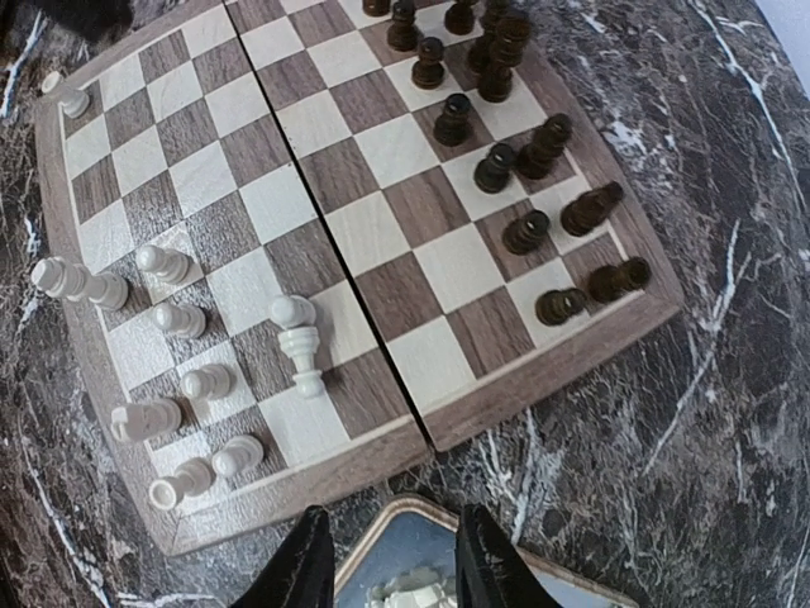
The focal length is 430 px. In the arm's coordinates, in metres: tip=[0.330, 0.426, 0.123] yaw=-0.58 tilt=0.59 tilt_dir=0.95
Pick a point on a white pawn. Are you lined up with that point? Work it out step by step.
White pawn: pixel (243, 452)
Spot straight below the gripper: (390, 457)
Error right in the image ≈ -0.060 m
Error up in the image ≈ 0.002 m
Image right, in the arm's axes = (cos(yaw), sin(yaw)) = (cos(-0.58), sin(-0.58)) = (0.836, -0.548)
Image up, in the arm's axes = (-sin(yaw), cos(yaw)) = (0.548, 0.836)
Move = error right × image right + error up × image up = -0.060 × (0.836, -0.548) + 0.002 × (0.548, 0.836) = (-0.049, 0.035) m
Goal = tip + move = (0.330, 0.426) + (-0.049, 0.035) = (0.281, 0.461) m
Length of the move = √((-0.049)² + 0.035²) = 0.060 m
Lined up (within 0.02 m)? 0.060 ≥ 0.02, so no
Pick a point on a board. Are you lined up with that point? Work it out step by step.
Board: pixel (251, 136)
Spot straight below the gripper: (390, 457)
Error right in the image ≈ -0.067 m
Error up in the image ≈ 0.145 m
Image right, in the arm's axes = (cos(yaw), sin(yaw)) = (cos(-0.58), sin(-0.58)) = (0.836, -0.548)
Image up, in the arm's axes = (-sin(yaw), cos(yaw)) = (0.548, 0.836)
Move = error right × image right + error up × image up = -0.067 × (0.836, -0.548) + 0.145 × (0.548, 0.836) = (0.023, 0.158) m
Goal = tip + move = (0.330, 0.426) + (0.023, 0.158) = (0.353, 0.584) m
Length of the move = √(0.023² + 0.158²) = 0.160 m
Lined up (within 0.02 m)? 0.160 ≥ 0.02, so no
